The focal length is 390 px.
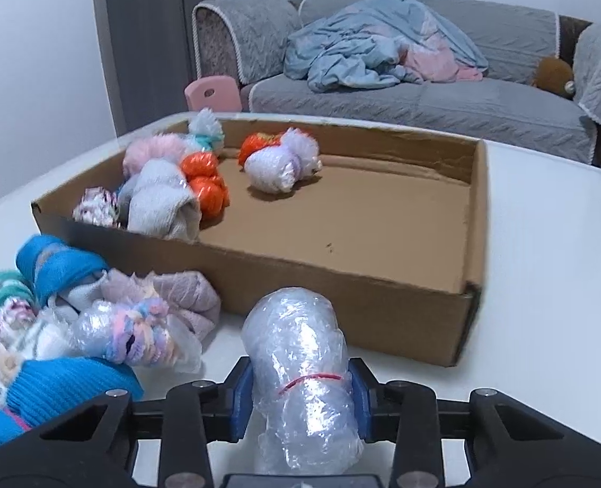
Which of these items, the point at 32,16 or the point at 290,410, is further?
the point at 32,16

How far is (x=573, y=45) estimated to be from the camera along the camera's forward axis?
0.983 meters

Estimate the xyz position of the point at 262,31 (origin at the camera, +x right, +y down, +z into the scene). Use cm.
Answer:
(-12.9, -71.5, 118.5)

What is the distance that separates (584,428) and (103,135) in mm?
1435

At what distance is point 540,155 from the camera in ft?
1.238

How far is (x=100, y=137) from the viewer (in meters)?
1.209

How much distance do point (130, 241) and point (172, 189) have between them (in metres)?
0.040

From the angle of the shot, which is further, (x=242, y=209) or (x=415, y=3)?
(x=415, y=3)

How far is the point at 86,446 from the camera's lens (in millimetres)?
58

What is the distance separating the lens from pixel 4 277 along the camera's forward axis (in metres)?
0.179

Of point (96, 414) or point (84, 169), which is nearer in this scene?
point (96, 414)

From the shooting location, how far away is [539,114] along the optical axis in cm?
84.5

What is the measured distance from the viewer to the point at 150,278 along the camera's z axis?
17.4 cm

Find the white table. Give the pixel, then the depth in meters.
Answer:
(569, 313), 0.181 meters

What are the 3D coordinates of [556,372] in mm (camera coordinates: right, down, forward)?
(121, 58, 150)

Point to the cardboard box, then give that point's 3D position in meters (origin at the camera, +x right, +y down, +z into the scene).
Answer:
[357,287], at (0.022, 0.017, 0.152)

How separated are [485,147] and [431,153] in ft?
0.162

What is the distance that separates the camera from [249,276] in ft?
0.566

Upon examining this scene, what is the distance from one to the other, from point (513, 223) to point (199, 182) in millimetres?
229
